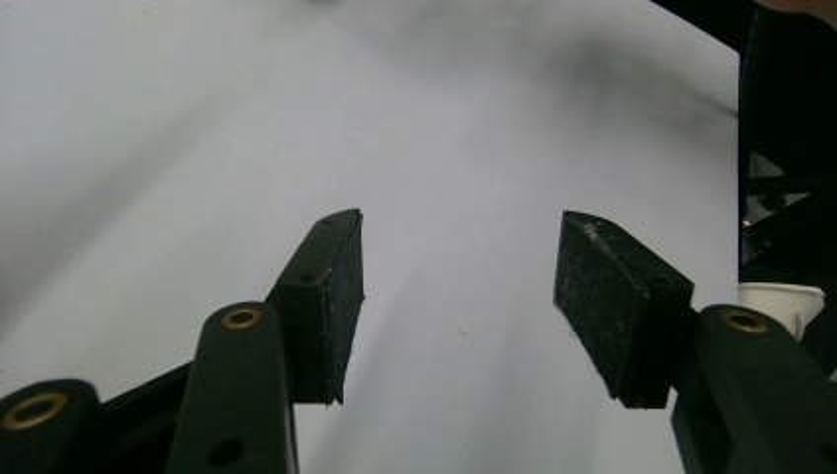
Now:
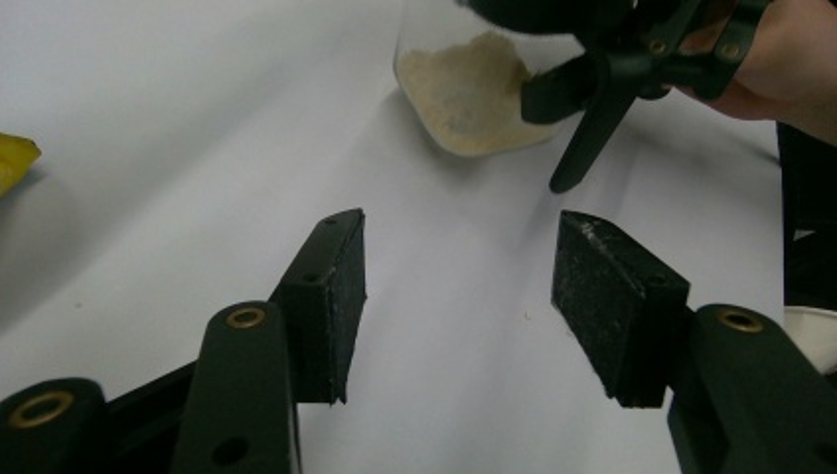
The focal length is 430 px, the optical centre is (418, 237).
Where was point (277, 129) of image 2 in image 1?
[202, 171]
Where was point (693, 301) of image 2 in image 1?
hidden
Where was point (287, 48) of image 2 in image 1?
[211, 87]
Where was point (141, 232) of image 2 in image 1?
[64, 290]
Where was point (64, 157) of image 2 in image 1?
out of view
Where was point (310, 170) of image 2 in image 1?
[237, 209]
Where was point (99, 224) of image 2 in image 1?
[20, 287]
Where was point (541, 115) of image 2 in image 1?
moved
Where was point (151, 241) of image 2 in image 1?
[74, 299]
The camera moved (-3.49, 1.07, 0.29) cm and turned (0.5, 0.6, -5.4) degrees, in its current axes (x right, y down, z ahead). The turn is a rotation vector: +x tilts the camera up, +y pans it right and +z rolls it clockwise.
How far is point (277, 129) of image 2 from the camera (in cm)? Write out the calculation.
Match in image 1: (202, 171)
Lens distortion: small
Corrected for the turn = (202, 171) rotated by (-0.5, -0.6, 5.4) degrees = (204, 154)
Shift in x = 204 - 277 = -73 px
Pixels from centre = 204 - 418 = -214 px
Depth = (focal length * move right - pixels from centre * move ahead) / shift = (430 * (-3.49) - (-214) * 0.29) / (-73) = (-1500.7 - (-62.06)) / (-73) = -1438.64 / (-73) = 19.7 cm
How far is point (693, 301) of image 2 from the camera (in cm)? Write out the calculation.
Match in image 1: hidden, so can't triangulate
Depth ~ 23.7 cm
